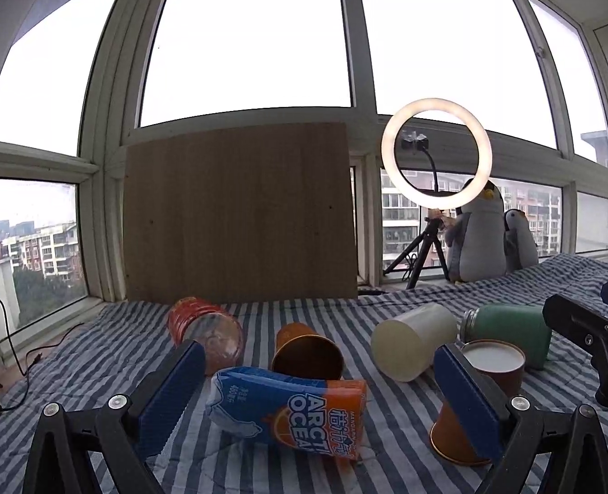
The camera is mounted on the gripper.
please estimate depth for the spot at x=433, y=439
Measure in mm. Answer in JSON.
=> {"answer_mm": 168}
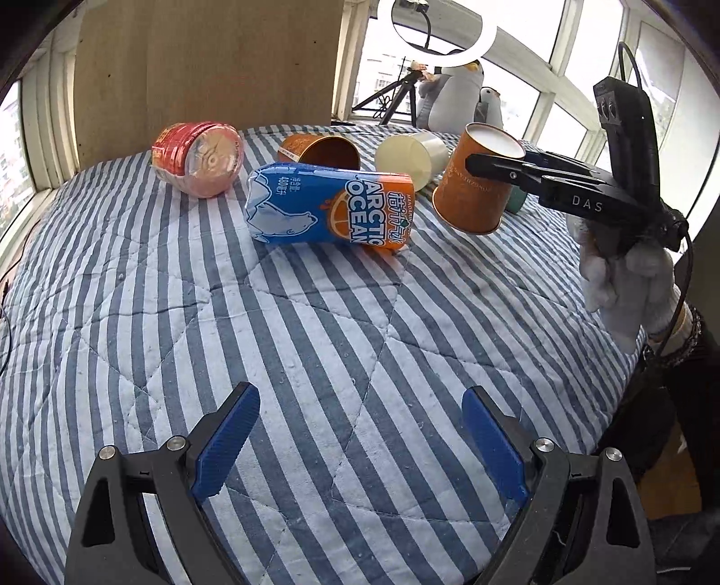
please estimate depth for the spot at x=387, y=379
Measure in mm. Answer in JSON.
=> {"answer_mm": 160}
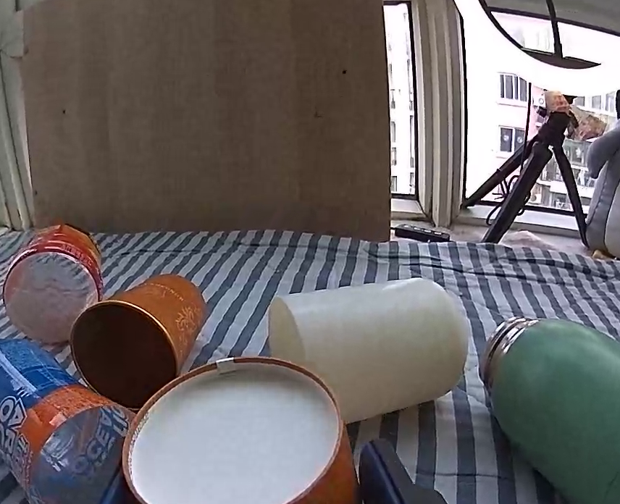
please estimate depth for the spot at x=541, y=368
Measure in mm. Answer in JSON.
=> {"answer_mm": 187}
